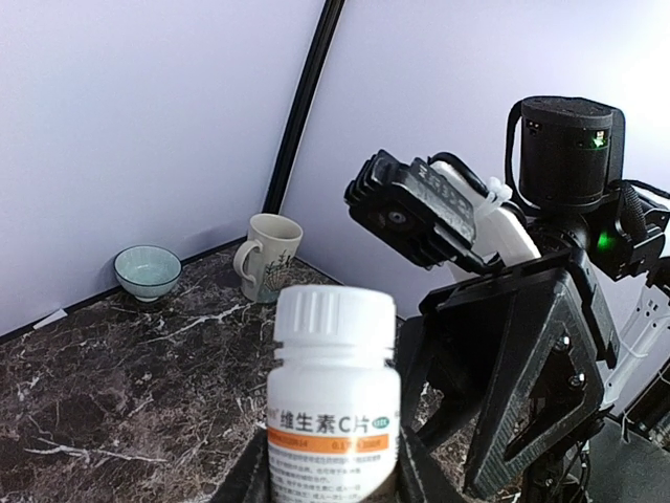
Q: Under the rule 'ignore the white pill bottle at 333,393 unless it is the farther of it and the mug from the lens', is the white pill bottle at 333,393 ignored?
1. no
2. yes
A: 2
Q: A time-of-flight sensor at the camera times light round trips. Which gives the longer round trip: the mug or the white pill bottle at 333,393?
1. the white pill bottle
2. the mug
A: 2
